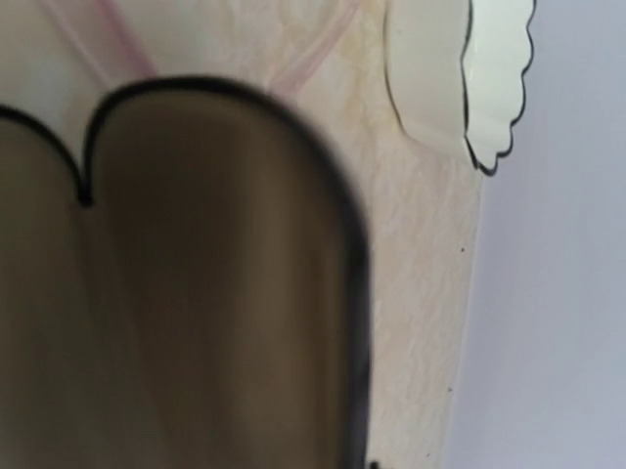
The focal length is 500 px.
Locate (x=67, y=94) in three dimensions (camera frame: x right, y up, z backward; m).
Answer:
(-0.055, 0.032, -0.106)

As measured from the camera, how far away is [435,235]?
34.6 centimetres

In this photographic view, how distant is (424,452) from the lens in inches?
19.41

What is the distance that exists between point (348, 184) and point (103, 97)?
13.1 cm

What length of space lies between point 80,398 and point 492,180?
424mm

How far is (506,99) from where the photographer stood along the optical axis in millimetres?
295

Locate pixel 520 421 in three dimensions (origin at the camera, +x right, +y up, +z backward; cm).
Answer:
(24.8, -21.8, -53.5)

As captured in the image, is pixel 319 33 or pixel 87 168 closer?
pixel 87 168

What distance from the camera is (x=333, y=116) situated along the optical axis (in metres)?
0.202

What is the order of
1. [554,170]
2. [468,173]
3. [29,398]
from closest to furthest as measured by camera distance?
[29,398] → [468,173] → [554,170]

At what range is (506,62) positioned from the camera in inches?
11.55

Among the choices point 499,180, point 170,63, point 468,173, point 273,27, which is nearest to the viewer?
point 170,63

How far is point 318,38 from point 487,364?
0.462 meters

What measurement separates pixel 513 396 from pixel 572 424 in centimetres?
7.5

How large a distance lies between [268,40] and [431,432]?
1.486 feet

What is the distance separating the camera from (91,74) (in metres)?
0.110

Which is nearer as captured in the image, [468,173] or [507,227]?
[468,173]

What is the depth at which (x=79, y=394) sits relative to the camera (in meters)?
0.111

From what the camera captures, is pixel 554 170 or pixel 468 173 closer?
pixel 468 173

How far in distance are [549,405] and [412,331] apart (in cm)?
27.4

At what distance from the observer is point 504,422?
54.9 centimetres

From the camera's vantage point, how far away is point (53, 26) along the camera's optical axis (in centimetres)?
9.9

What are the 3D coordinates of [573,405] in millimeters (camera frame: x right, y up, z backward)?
(289, -186, -488)
